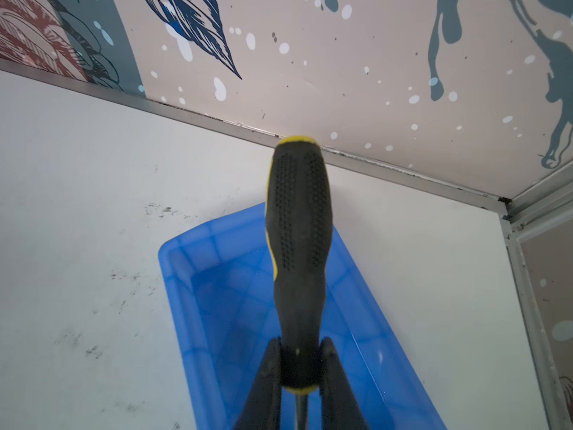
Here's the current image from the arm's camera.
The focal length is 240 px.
### Could you check if the spot at pixel (x=531, y=335) is closer to the camera than 56 centimetres? Answer in JSON.
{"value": true}

### Could you check if the spot at pixel (x=224, y=223) is closer to the camera than 30 centimetres? Answer in JSON.
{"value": true}

### Could you check if the spot at pixel (x=109, y=164) is closer to the camera than 50 centimetres? Answer in JSON.
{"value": true}

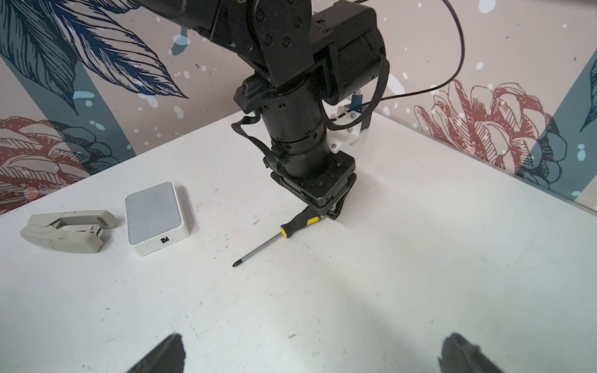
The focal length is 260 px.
### Could you check if the spot at pixel (x=413, y=275) is closer to the camera than 20 centimetres? Answer in JSON.
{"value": false}

### Could you check if the spot at pixel (x=208, y=188) is closer to the camera than 100 centimetres? Answer in JSON.
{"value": true}

### Could you check if the spot at pixel (x=216, y=253) is closer to the camera than 46 centimetres? Answer in JSON.
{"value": true}

